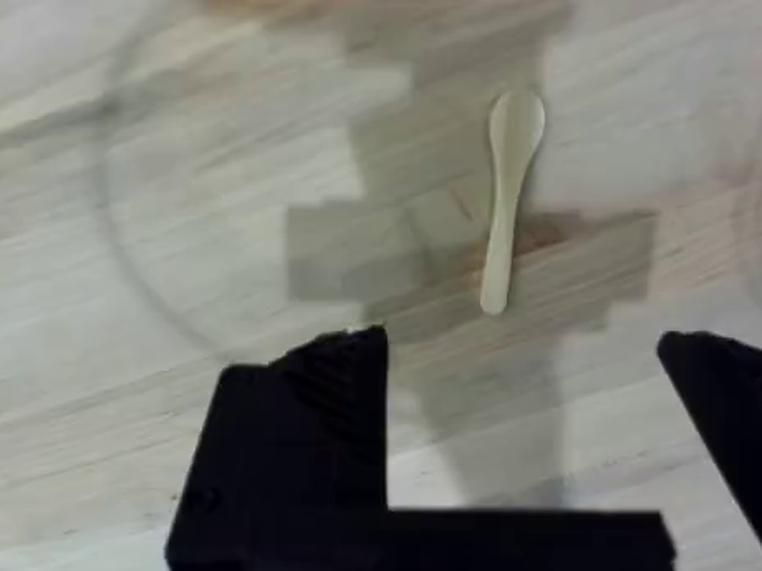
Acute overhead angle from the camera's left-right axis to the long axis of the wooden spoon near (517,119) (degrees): 90 degrees
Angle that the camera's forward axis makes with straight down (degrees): 17 degrees
